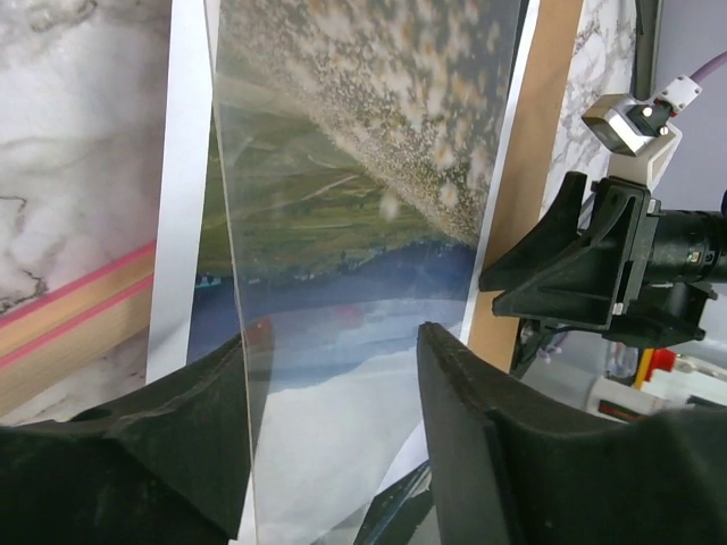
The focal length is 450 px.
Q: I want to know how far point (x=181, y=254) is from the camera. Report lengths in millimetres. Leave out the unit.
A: 151
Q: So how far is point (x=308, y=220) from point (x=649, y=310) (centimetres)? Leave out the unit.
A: 39.9
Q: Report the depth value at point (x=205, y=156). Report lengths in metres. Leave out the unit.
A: 0.151
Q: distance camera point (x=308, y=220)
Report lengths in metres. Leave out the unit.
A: 0.200
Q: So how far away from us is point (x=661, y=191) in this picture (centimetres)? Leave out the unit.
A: 69.5
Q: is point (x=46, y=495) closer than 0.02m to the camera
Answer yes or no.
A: no
